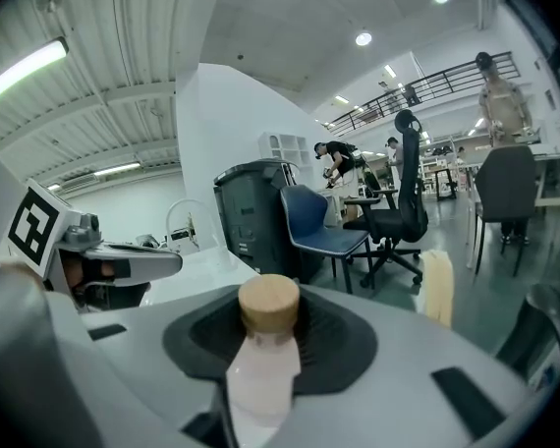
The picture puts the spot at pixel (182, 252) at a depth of 127 cm.
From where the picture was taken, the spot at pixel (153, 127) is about 184 cm away.
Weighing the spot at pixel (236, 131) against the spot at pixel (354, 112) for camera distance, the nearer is the spot at pixel (236, 131).
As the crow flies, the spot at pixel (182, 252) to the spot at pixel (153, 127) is 251 cm.
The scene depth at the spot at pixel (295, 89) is 489 cm.
